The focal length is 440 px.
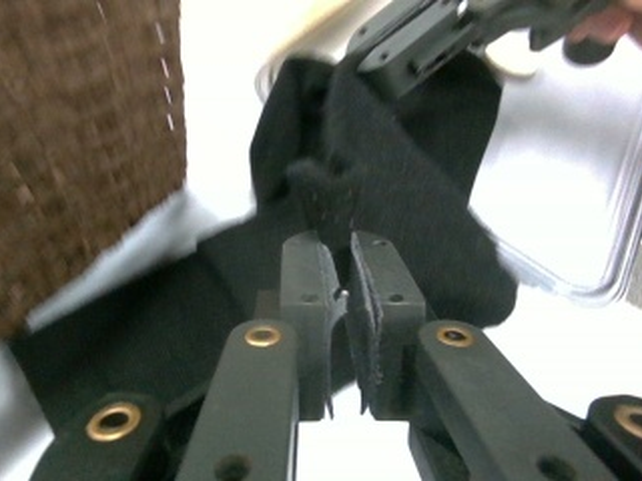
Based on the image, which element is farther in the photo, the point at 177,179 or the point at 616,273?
the point at 616,273

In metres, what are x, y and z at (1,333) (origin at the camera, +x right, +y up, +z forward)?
(-0.098, -0.029, 0.127)

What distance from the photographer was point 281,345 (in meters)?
0.066

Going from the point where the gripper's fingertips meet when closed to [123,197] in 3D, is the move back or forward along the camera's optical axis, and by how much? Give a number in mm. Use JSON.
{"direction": "forward", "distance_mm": 31}

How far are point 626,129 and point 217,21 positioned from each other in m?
0.245

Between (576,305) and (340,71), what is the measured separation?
14.1 centimetres

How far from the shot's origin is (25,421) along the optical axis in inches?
4.96

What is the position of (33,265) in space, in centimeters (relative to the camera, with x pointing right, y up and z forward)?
(-8.7, -0.8, 12.5)

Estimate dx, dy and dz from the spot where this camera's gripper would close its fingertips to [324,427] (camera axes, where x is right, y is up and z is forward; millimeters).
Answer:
(-1, -56, 33)

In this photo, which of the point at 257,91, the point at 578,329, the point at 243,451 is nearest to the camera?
the point at 243,451

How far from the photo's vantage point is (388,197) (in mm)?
127

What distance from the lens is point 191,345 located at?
0.149 metres

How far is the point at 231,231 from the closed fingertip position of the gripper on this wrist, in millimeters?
72

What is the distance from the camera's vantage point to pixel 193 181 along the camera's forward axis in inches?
7.15

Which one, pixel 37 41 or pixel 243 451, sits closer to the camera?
pixel 243 451

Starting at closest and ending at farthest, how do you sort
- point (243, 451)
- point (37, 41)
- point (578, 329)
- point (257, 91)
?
point (243, 451) < point (37, 41) < point (578, 329) < point (257, 91)

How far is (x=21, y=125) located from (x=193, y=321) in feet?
0.278

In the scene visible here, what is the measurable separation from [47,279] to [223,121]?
0.346ft

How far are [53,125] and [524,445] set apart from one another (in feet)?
0.375

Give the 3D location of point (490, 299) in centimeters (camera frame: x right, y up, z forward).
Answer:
(4.8, -1.7, 12.8)

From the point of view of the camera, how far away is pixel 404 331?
0.076 metres

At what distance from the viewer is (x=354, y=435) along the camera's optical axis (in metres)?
0.148

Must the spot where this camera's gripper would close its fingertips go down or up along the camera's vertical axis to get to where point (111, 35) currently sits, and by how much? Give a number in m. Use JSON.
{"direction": "up", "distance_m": 0.056}

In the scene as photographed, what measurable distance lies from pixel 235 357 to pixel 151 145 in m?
0.103

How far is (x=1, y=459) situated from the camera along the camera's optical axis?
12.0 cm

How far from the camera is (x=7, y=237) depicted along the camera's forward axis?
4.39 inches

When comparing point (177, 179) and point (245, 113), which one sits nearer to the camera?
point (177, 179)
